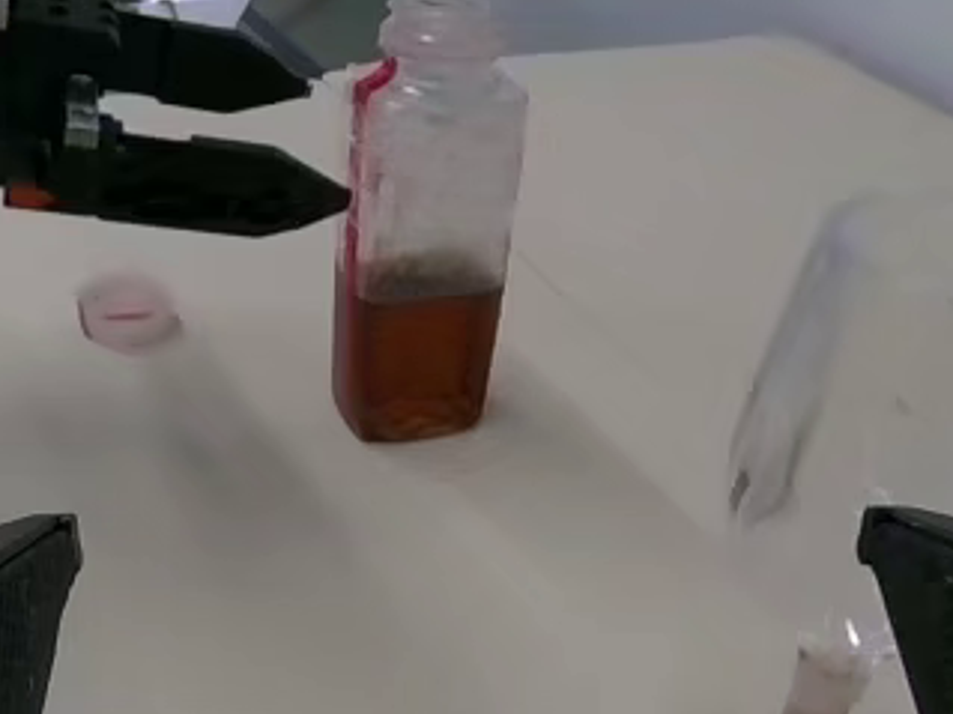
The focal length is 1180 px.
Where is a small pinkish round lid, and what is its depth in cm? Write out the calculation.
Location: (126, 309)
Edges: (79, 313), (177, 313)
Span in pixels = 177 - 79 = 98 px
True span ~ 4.0 cm
Distance from the camera = focal length * true span / span in pixels = 1180 * 4.0 / 98 = 48.2 cm
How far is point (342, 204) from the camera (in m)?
0.397
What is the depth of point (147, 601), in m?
0.362
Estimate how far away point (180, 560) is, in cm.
37.7
